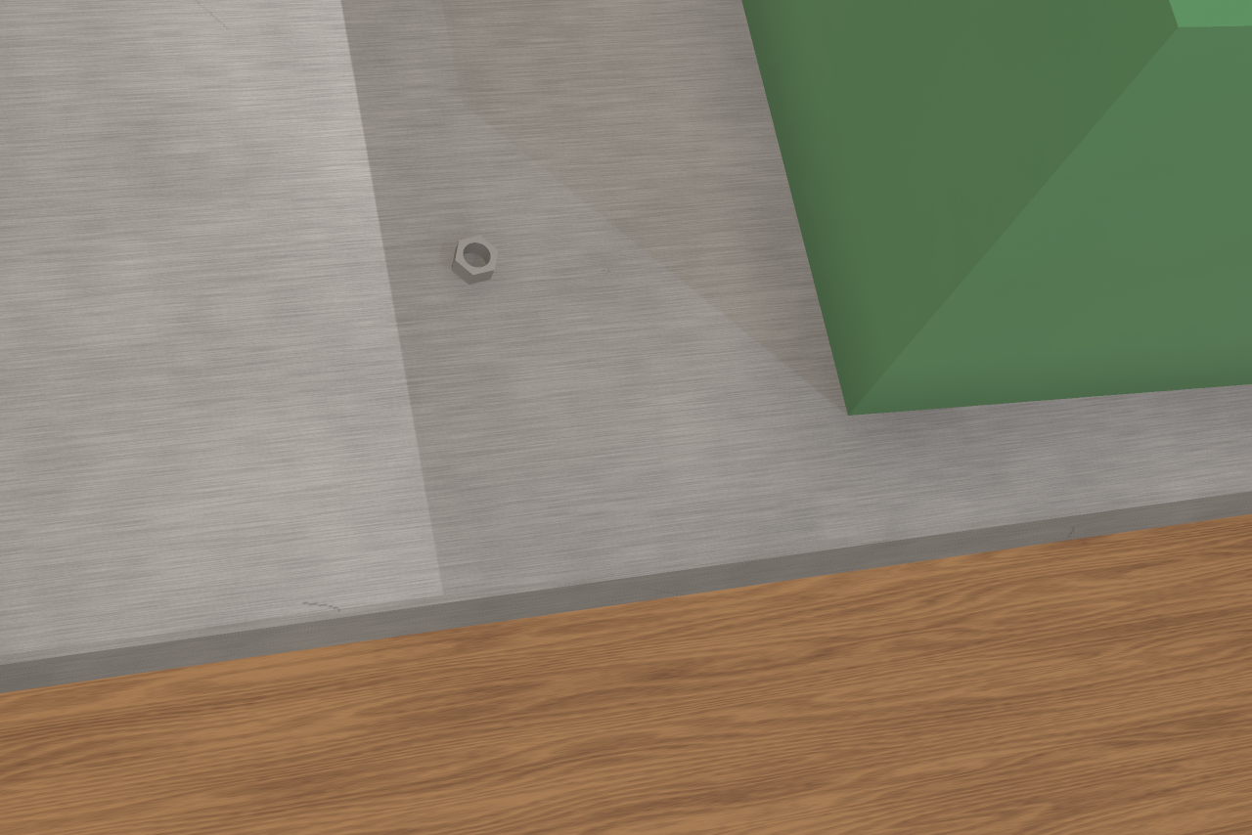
Which one is deeper in the image, point column 1023, row 33 or the nut seen at column 477, row 248? Answer in a sentence. -> Of the nut seen at column 477, row 248 and point column 1023, row 33, the one with the larger depth is the nut seen at column 477, row 248.
Need depth of point column 1140, row 282 from the camera. Answer in a sentence. -> In this image, the depth of point column 1140, row 282 is roughly 64.0 centimeters.
Looking at this photo, what's the depth of point column 834, row 417? Answer in a sentence. -> Relative to the camera, point column 834, row 417 sits at a depth of 69.3 centimeters.
Are the camera and point column 900, row 155 separated by more than 100 centimeters? -> Nope.
How far away does point column 684, row 126 sit from the point where this was shot? Answer in a sentence. -> The z-distance from the camera to point column 684, row 126 is 72.5 centimeters.
depth from camera for point column 794, row 52
Answer in a sentence. -> The range from the camera to point column 794, row 52 is 71.4 centimeters.
Between point column 684, row 126 and the nut seen at column 477, row 248, how far is it? Answer in a sentence. -> distance from the nut seen at column 477, row 248 to point column 684, row 126 is roughly 9.2 centimeters
Could you tell me how far apart point column 902, row 237 and point column 900, row 155 really are? Answer in a sentence. -> From point column 902, row 237 to point column 900, row 155 it is 2.4 centimeters.
